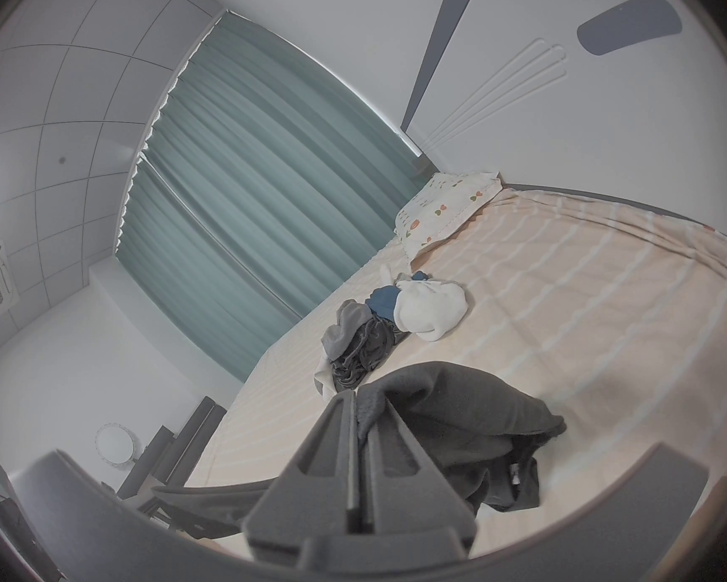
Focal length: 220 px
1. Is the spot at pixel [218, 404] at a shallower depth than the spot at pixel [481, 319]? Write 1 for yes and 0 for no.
0
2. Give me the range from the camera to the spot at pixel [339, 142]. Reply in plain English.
The spot at pixel [339, 142] sits about 1.38 meters away.
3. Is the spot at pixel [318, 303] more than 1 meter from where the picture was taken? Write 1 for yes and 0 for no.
1
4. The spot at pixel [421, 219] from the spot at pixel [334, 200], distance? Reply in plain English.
The distance is about 1.02 meters.
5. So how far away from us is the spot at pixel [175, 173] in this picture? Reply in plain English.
1.47 meters or so.
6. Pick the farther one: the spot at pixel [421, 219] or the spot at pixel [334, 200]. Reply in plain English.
It would be the spot at pixel [334, 200].
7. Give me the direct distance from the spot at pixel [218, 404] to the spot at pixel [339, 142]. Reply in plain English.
3.21 meters or so.
